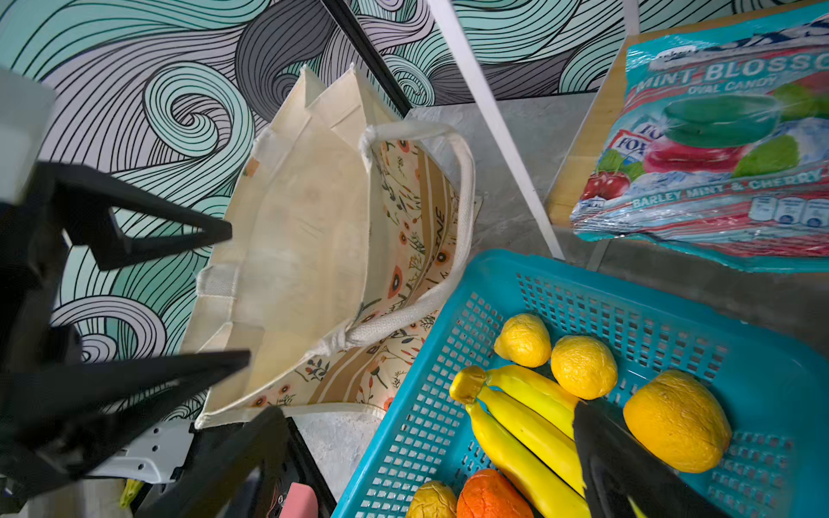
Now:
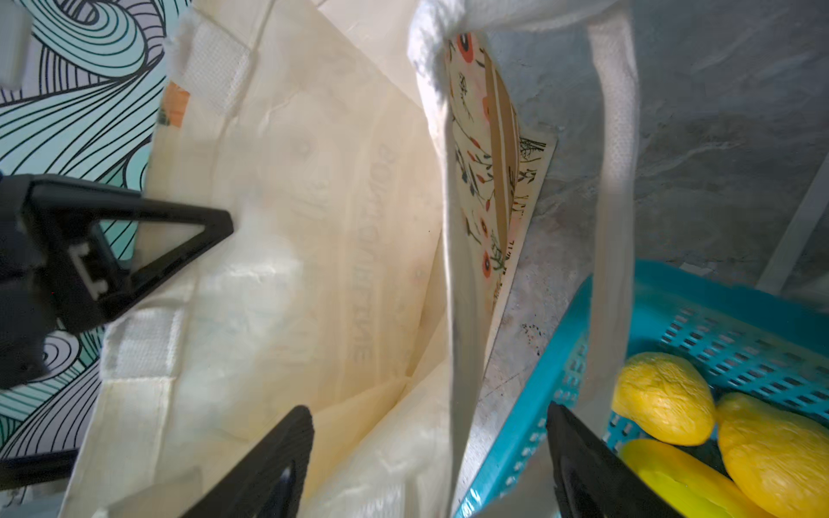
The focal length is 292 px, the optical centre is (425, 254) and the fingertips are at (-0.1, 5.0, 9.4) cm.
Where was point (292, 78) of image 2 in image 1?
[313, 158]
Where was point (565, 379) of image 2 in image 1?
[459, 321]
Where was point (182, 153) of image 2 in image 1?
[250, 190]
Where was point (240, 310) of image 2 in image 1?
[270, 273]
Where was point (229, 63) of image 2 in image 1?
[282, 149]
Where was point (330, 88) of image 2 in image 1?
[333, 164]
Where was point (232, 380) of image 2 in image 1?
[265, 306]
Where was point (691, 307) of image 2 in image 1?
[517, 271]
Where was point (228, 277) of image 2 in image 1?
[264, 255]
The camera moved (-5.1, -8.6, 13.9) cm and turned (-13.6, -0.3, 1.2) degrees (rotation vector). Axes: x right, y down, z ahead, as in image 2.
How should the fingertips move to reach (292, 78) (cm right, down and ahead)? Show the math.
In image 1: (313, 158)
Lens distortion: small
Without the rotation = (313, 158) rotated by (13.6, 0.3, -1.2) degrees = (299, 76)
Disparity in x = 299 - 292 = 7 px, too small to triangulate
Depth by eye: about 21.5 cm
Right of the camera: about -9.8 cm
Down from the camera: about -12.2 cm
Offset = (right, down, depth) - fingertips = (-9.8, -12.2, 21.5) - (-0.1, 5.0, 9.4) = (-9.7, -17.2, 12.1) cm
Between the fingers? no
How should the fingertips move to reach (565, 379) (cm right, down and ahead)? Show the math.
In image 1: (459, 321)
Lens distortion: small
Without the rotation = (459, 321) rotated by (13.6, 0.3, -1.2) degrees = (460, 250)
Disparity in y = 250 - 379 = -129 px
Pixels from centre = 250 - 254 = -4 px
Depth = (focal length * move down - pixels from centre * move ahead) / disparity = (292 * (-8.6) - (-4) * 13.9) / (-129) = (-2511.2 - (-55.6)) / (-129) = -2455.6 / (-129) = 19.0 cm
Right of the camera: about 9.1 cm
Down from the camera: about 7.6 cm
Offset = (right, down, depth) - fingertips = (9.1, 7.6, 19.0) - (-0.1, 5.0, 9.4) = (9.2, 2.6, 9.6) cm
Between the fingers? no
